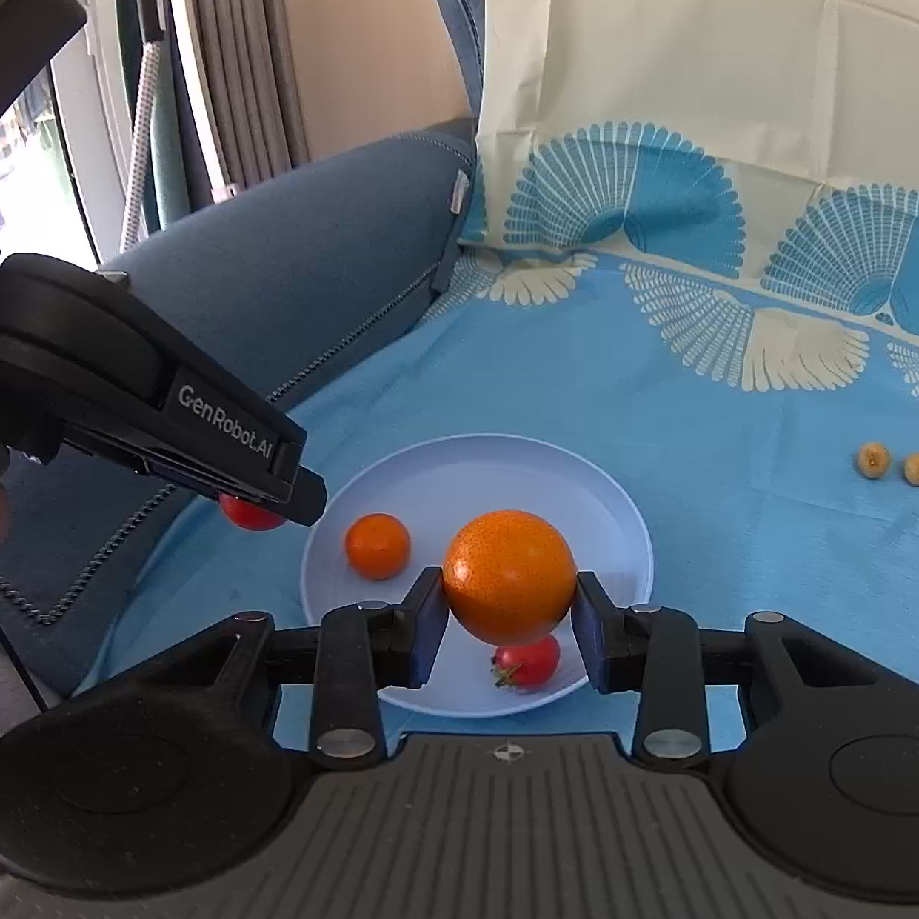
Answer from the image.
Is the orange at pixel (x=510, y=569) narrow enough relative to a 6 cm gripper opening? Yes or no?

Yes.

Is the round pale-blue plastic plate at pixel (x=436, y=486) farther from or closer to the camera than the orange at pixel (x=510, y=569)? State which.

Farther.

